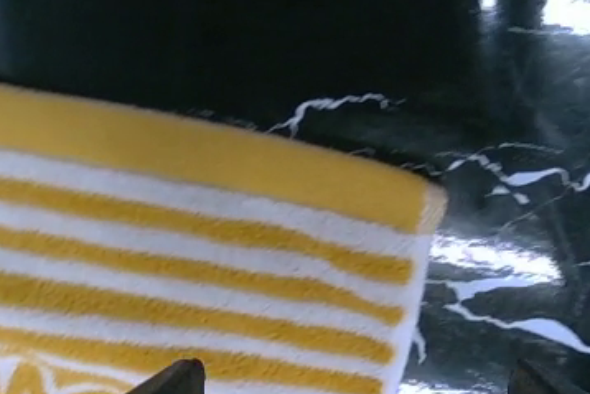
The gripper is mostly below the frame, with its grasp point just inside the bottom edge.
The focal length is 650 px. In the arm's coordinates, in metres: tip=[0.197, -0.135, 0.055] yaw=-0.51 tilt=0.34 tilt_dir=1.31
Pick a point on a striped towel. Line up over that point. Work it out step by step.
Striped towel: at (35, 249)
Spot straight below the gripper: (369, 286)
Error right in the image ~ -0.097 m
Error up in the image ~ 0.009 m
Image right, in the arm's axes = (cos(yaw), sin(yaw)) = (cos(-0.51), sin(-0.51)) = (0.873, -0.488)
Image up, in the arm's axes = (-sin(yaw), cos(yaw)) = (0.488, 0.873)
Move = error right * image right + error up * image up = -0.097 * (0.873, -0.488) + 0.009 * (0.488, 0.873) = (-0.080, 0.055) m
Target = tip + move = (0.197, -0.135) + (-0.080, 0.055) = (0.117, -0.080) m
Length of the move = sqrt((-0.080)**2 + 0.055**2) = 0.097 m
Lined up already (within 0.02 m)? 0.097 >= 0.02, so no
